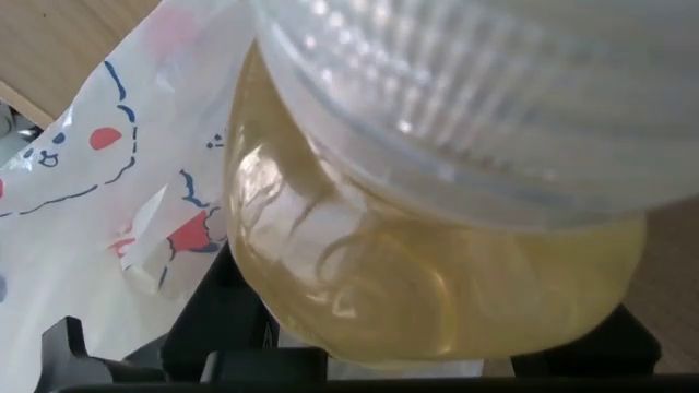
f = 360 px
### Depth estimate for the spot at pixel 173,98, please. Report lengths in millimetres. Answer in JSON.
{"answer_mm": 168}

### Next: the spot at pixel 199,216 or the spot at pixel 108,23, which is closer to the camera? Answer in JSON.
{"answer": "spot at pixel 199,216"}

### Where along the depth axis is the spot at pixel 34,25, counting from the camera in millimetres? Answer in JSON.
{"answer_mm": 354}

